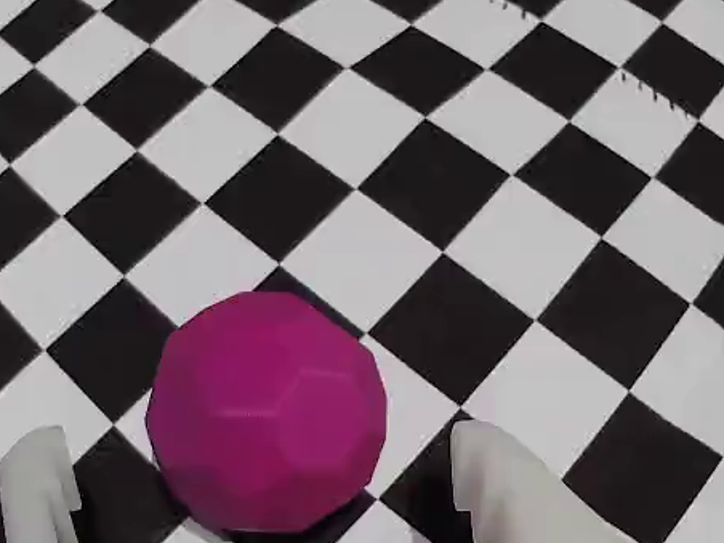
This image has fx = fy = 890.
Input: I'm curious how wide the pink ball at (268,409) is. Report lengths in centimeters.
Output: 3.2
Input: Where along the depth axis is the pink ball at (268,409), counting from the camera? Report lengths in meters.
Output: 0.107
